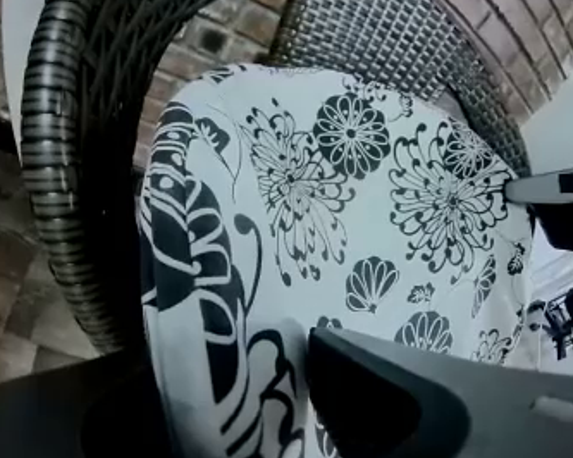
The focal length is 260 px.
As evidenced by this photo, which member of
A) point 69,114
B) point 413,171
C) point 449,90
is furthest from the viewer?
point 449,90

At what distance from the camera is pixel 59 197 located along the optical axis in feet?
0.208

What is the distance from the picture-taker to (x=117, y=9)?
72 mm

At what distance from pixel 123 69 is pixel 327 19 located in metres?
0.249

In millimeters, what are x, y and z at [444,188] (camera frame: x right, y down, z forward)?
(138, -33, 206)

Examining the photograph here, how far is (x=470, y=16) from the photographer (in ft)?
1.026

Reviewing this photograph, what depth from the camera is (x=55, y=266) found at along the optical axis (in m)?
0.070

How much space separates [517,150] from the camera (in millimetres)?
323

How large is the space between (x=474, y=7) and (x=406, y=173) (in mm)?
415

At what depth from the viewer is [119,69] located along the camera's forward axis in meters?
0.088

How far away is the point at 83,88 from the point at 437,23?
430mm

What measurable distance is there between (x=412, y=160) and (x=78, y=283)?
0.226m

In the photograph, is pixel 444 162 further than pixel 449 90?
No

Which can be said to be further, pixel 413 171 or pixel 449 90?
pixel 449 90

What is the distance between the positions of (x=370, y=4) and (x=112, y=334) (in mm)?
389

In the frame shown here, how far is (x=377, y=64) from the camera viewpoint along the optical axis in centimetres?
29.8

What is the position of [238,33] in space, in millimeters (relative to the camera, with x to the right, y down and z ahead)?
(-77, -313, 345)

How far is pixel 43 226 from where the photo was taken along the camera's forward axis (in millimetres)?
64

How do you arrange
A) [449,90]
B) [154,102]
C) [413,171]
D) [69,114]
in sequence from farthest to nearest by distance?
[154,102] > [449,90] > [413,171] > [69,114]

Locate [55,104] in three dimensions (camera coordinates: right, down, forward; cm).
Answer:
(-6.8, -3.5, 5.5)

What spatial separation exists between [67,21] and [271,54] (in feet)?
0.776

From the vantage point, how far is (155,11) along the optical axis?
0.098m
